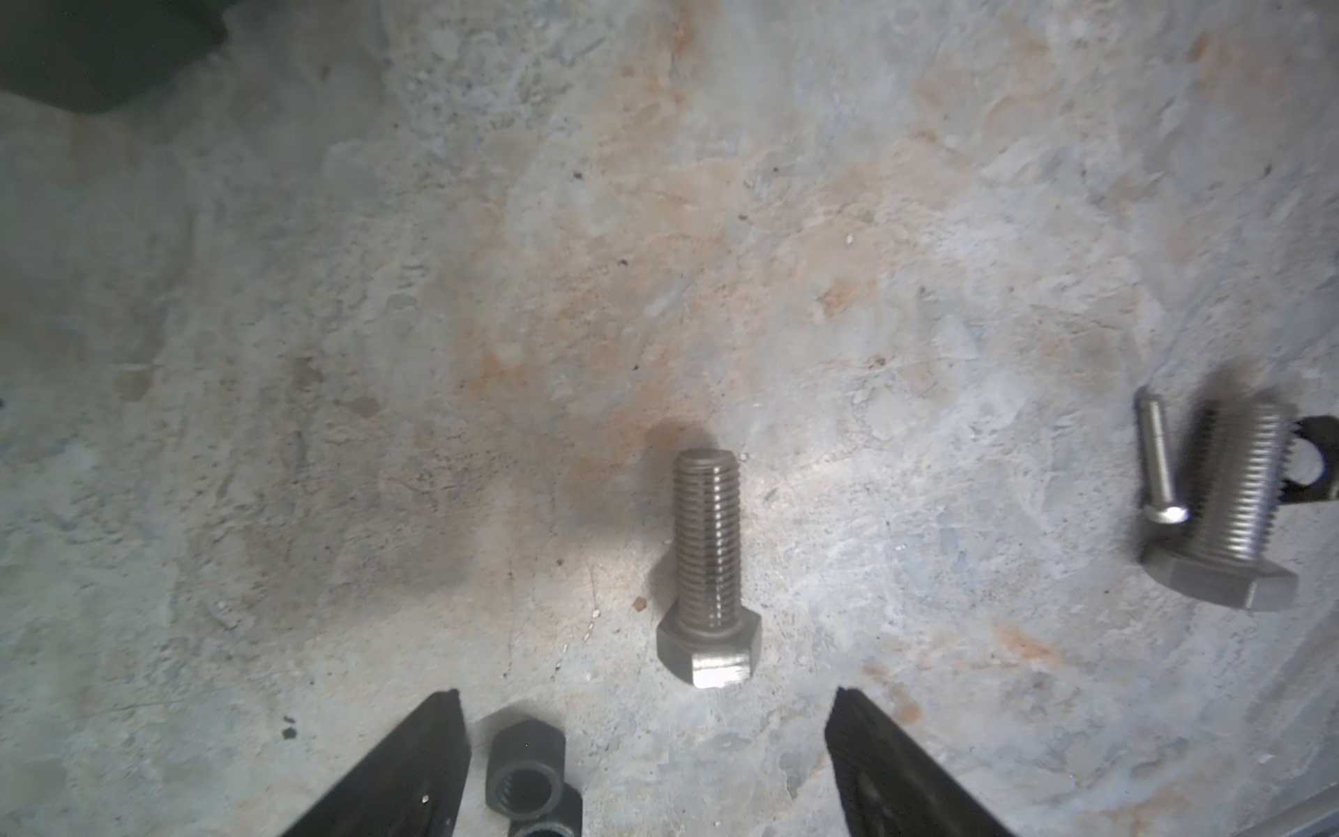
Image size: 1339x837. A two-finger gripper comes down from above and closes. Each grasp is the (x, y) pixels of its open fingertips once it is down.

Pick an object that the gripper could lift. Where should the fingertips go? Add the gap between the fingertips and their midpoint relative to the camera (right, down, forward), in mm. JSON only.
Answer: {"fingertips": [[630, 552], [776, 539]], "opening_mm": 38, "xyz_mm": [14, 24, 119]}

